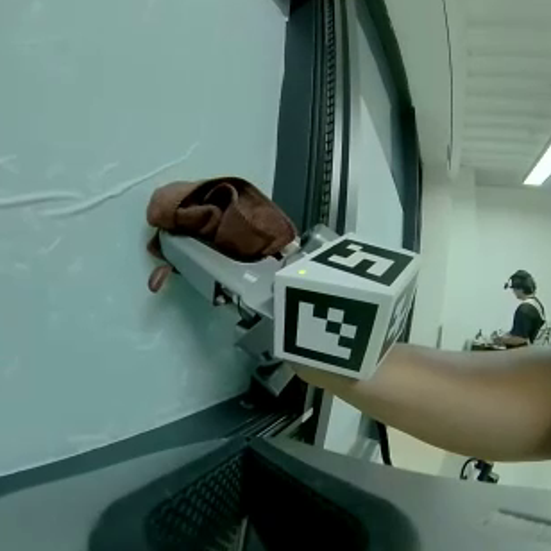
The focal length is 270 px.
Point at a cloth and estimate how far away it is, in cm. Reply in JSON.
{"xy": [220, 220], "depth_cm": 19.5}
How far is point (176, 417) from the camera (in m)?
0.285
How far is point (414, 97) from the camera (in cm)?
148.9
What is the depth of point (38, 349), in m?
0.165
